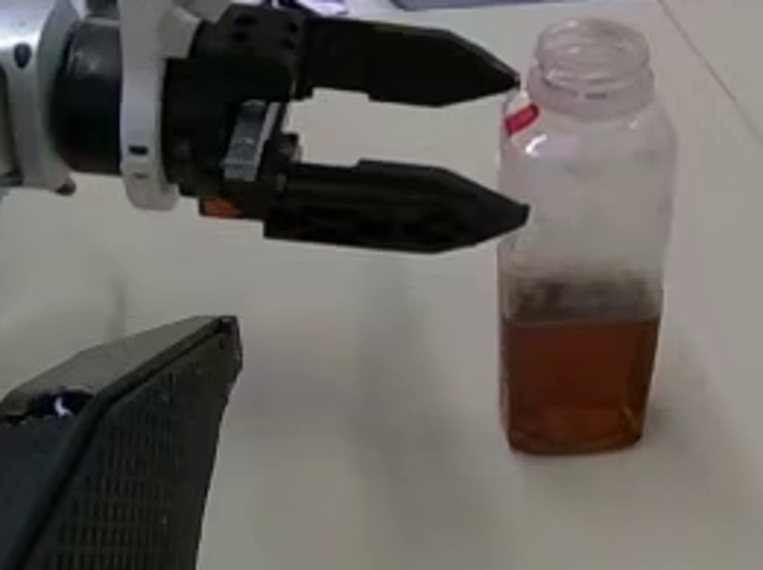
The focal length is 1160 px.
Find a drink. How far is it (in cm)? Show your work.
Position in the image: (577, 375)
Edge pixels: (504, 386), (650, 383)
Size in the image = √((650 − 504)² + (386 − 383)²) = 146 px
Physical size ≈ 5.1 cm
Depth = focal length × physical size ÷ size in the image = 1160 × 5.1 ÷ 146 = 40.5 cm
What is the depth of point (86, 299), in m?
0.48
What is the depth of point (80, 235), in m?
0.52
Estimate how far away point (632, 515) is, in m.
0.40
